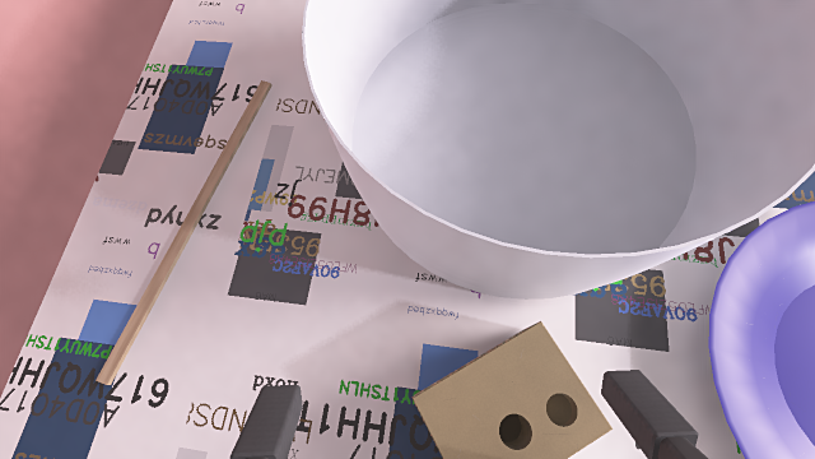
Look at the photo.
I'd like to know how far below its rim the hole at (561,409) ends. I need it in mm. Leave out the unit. 9
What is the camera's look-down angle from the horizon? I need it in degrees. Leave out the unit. 70
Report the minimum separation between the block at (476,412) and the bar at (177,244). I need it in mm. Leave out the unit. 180
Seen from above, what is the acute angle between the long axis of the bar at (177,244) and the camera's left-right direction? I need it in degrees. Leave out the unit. 71
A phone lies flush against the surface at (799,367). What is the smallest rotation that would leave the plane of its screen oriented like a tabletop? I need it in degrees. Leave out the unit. 0
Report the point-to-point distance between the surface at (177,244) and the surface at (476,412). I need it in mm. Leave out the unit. 221
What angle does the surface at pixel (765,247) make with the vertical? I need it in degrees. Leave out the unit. 68
